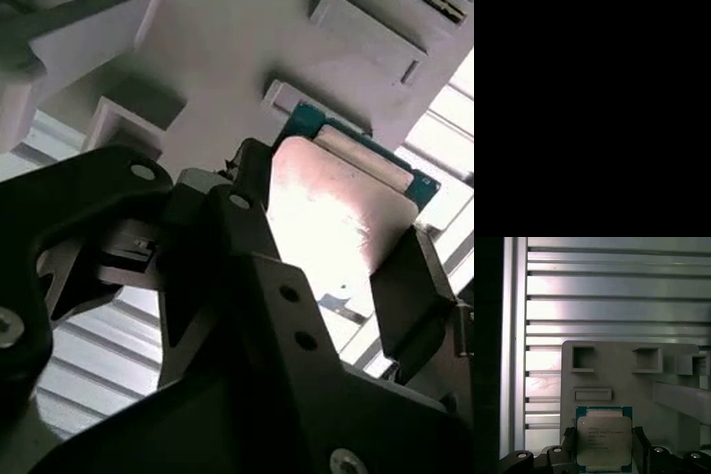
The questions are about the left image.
sensor-to-grey fixture tray at (243, 2) distance: 0.258 metres.
viewer distance to the cpu at (330, 225): 0.149 metres.
depth of point (297, 202): 0.146 metres.
lens-to-point (60, 201) distance: 0.095 metres.
straight-line distance the grey fixture tray at (243, 2) to point (201, 91): 0.050 metres.
closer: point (354, 278) or point (325, 350): Point (325, 350).
point (220, 187) camera depth: 0.118 metres.
